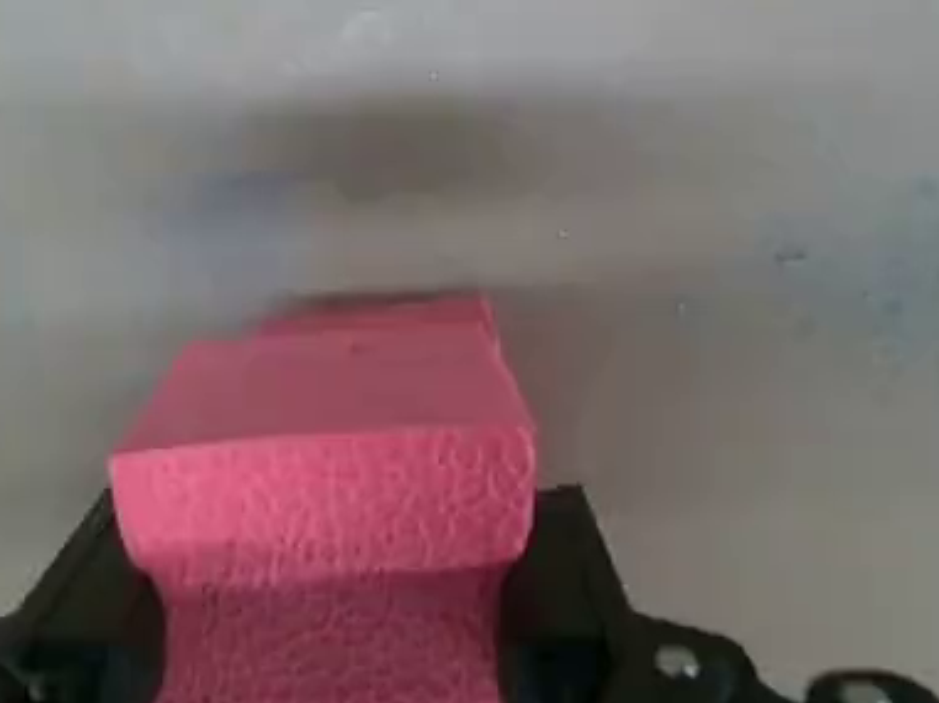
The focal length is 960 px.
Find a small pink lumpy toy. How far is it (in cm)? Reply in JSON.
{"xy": [326, 472], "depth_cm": 11.7}
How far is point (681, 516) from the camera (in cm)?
27.0
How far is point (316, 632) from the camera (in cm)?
12.1
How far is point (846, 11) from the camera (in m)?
0.25
